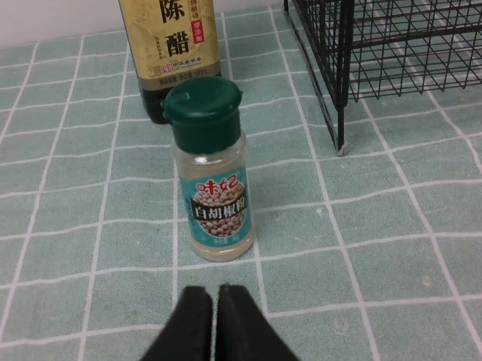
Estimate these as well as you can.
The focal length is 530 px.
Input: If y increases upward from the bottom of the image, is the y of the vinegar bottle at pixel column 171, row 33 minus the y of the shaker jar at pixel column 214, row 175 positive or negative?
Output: positive
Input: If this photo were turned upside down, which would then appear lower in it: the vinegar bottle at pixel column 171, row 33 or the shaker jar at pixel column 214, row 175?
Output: the vinegar bottle
